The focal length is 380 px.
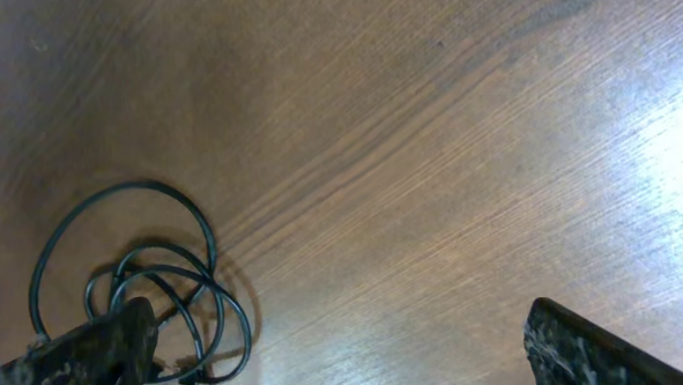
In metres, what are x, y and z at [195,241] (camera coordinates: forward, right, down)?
(0.299, -0.117, 0.039)

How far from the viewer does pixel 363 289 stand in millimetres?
281

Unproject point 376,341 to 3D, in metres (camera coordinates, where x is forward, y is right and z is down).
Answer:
(0.295, 0.027, 0.117)

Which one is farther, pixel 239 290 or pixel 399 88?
pixel 239 290

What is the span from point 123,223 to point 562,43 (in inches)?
13.29

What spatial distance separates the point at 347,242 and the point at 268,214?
0.201ft

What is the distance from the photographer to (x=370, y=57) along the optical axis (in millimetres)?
224

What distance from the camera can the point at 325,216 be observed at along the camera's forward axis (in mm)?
267

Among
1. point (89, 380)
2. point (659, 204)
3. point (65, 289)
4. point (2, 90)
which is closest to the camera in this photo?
point (89, 380)

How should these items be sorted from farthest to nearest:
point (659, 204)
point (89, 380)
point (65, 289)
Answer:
point (65, 289), point (659, 204), point (89, 380)

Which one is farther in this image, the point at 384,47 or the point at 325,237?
the point at 325,237

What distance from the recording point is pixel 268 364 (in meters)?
0.33

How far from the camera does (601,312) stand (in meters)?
0.25

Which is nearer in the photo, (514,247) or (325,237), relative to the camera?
(514,247)

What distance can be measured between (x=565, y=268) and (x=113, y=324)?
25.5cm

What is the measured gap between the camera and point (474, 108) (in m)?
0.22

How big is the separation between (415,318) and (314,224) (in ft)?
0.34

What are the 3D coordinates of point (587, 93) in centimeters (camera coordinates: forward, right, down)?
(20.7, 13.6, -5.5)

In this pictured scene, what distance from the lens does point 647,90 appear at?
0.20 meters

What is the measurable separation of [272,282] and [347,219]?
0.09 m

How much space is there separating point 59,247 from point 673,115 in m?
0.47

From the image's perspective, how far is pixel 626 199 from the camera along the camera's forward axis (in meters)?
0.22

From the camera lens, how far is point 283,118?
0.817 feet
